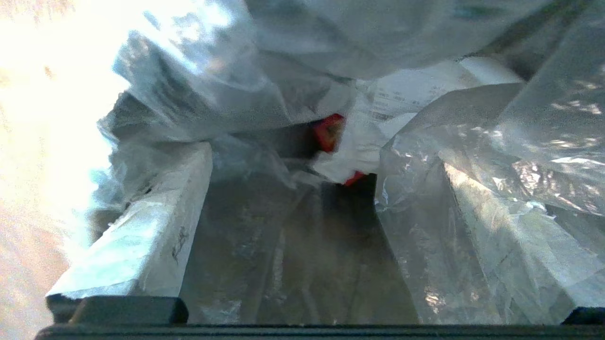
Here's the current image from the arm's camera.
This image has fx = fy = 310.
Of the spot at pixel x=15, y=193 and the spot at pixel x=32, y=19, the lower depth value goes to the spot at pixel x=32, y=19.
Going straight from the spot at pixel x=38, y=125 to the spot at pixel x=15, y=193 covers 19.5 centimetres.
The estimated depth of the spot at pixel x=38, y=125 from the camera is 52.9 centimetres.
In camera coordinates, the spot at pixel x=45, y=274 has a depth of 67.4 centimetres.
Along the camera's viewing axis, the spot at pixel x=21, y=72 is 50.2 centimetres out.
